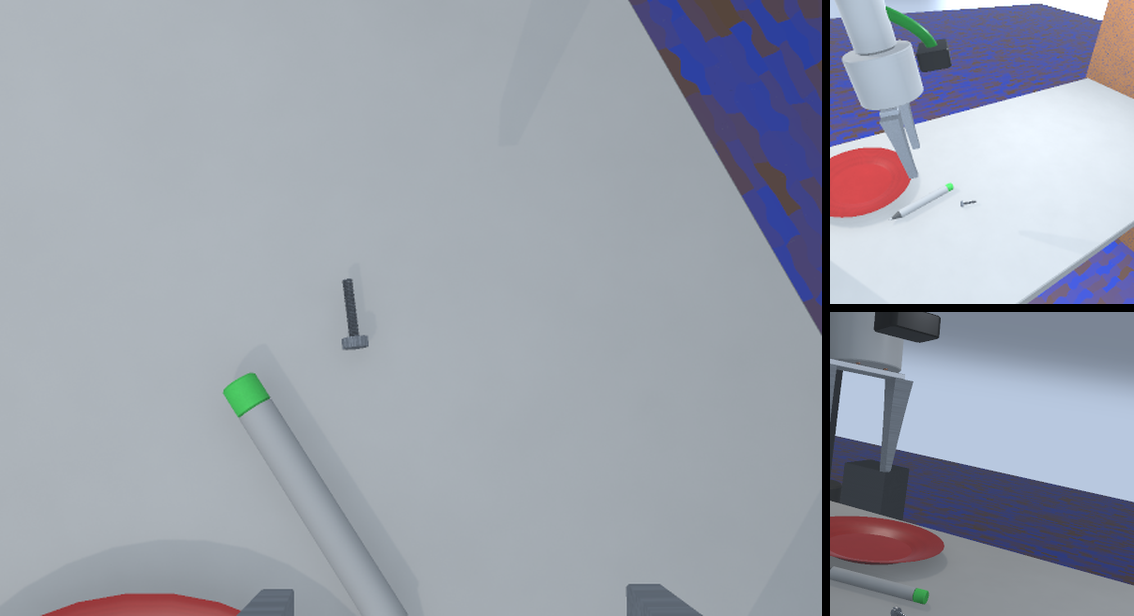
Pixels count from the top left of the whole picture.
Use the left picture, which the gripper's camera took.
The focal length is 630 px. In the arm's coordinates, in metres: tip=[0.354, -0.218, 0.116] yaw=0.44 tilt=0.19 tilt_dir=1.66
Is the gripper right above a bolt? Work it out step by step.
Bolt: pixel (352, 320)
Where the gripper would land: (414, 517)
Error right in the picture ~ -0.027 m
Error up in the picture ~ 0.088 m
Picture right, in the arm's axes = (cos(yaw), sin(yaw)) = (cos(0.44), sin(0.44)) = (0.905, 0.426)
Picture up, in the arm's axes = (-sin(yaw), cos(yaw)) = (-0.426, 0.905)
Move = error right * picture right + error up * picture up = -0.027 * (0.905, 0.426) + 0.088 * (-0.426, 0.905) = (-0.062, 0.068) m
Goal = tip + move = (0.354, -0.218) + (-0.062, 0.068) = (0.292, -0.150) m
Length of the move = sqrt((-0.062)**2 + 0.068**2) = 0.092 m
Lined up (within 0.02 m)? 0.092 >= 0.02, so no
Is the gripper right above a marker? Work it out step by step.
Marker: pixel (312, 499)
Where the gripper would land: (414, 517)
Error right in the picture ~ -0.043 m
Error up in the picture ~ 0.012 m
Picture right, in the arm's axes = (cos(yaw), sin(yaw)) = (cos(0.44), sin(0.44)) = (0.905, 0.426)
Picture up, in the arm's axes = (-sin(yaw), cos(yaw)) = (-0.426, 0.905)
Move = error right * picture right + error up * picture up = -0.043 * (0.905, 0.426) + 0.012 * (-0.426, 0.905) = (-0.044, -0.007) m
Goal = tip + move = (0.354, -0.218) + (-0.044, -0.007) = (0.310, -0.225) m
Length of the move = sqrt((-0.044)**2 + (-0.007)**2) = 0.045 m
Lined up (within 0.02 m)? 0.045 >= 0.02, so no
